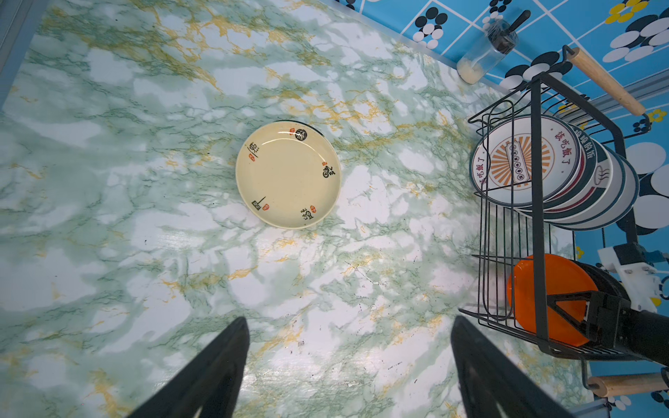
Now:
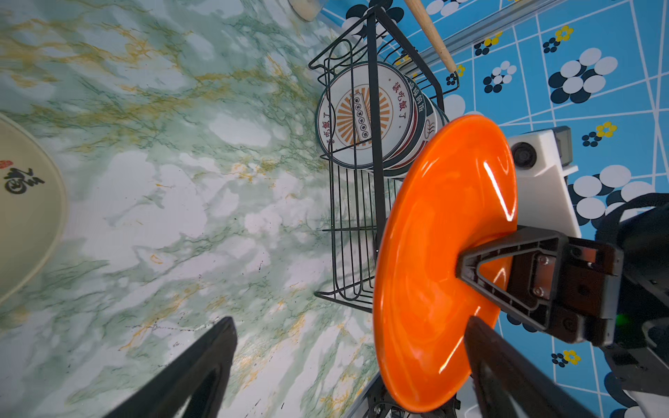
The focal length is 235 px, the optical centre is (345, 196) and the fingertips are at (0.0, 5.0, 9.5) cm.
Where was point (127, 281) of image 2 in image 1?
[349, 236]
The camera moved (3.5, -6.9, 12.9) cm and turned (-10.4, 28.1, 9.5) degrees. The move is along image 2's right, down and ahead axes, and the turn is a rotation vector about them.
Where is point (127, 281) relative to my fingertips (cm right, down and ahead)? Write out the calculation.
Same point in image 1: (349, 236)
Lens distortion: small
With the camera's turn undone = (349, 236) rotated by (10.4, -28.1, -9.5) degrees = (230, 203)
Disparity in x = 230 - 127 = 103 px
Pixels from centre = 230 - 345 = -115 px
Depth = (focal length · move right - pixels from centre · move ahead) / disparity = (235 · 3.5 - (-115) · 12.9) / 103 = (822.5 - (-1483.5)) / 103 = 2306 / 103 = 22.4 cm
Right of the camera ≈ -20.9 cm
Down from the camera ≈ 7.7 cm
From the fingertips = (right, down, depth) - fingertips = (-20.9, 7.7, 22.4) - (0.0, 5.0, 9.5) = (-20.9, 2.7, 12.9) cm
If I closed now, would that point be between the fingertips? no
